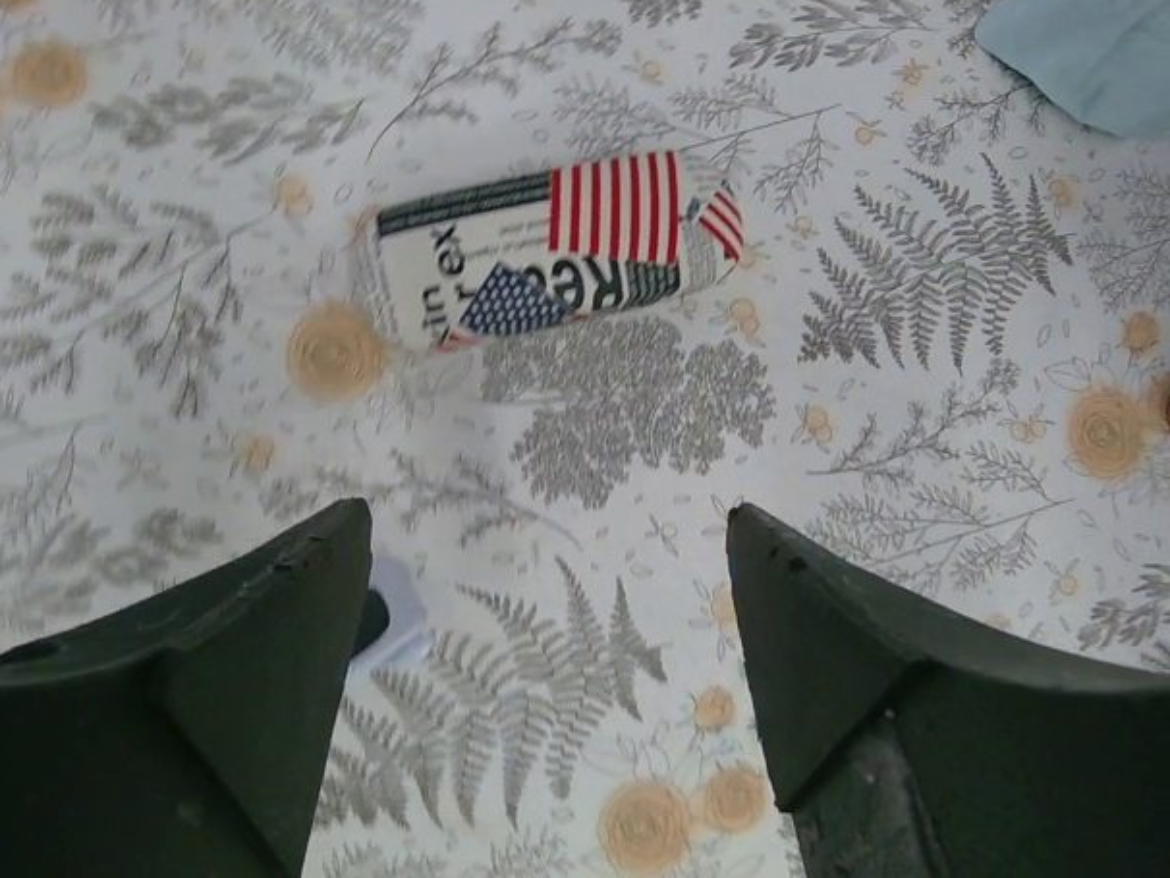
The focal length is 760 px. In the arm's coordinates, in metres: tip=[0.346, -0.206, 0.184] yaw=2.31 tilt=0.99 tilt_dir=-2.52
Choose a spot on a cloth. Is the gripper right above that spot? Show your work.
Cloth: at (1082, 27)
Going straight down, the gripper lands at: (477, 513)
Offset right in the picture ≈ 0.294 m
Offset up in the picture ≈ 0.242 m
Picture right, in the arm's axes = (cos(yaw), sin(yaw)) = (cos(2.31), sin(2.31)) = (-0.674, 0.739)
Picture up, in the arm's axes = (-sin(yaw), cos(yaw)) = (-0.739, -0.674)
Move = offset right * picture right + offset up * picture up = 0.294 * (-0.674, 0.739) + 0.242 * (-0.739, -0.674) = (-0.377, 0.054) m
New position = tip + move = (0.346, -0.206) + (-0.377, 0.054) = (-0.031, -0.152) m
Distance to move = sqrt((-0.377)^2 + 0.054^2) = 0.381 m
Lined up (within 0.02 m)? 0.381 >= 0.02, so no
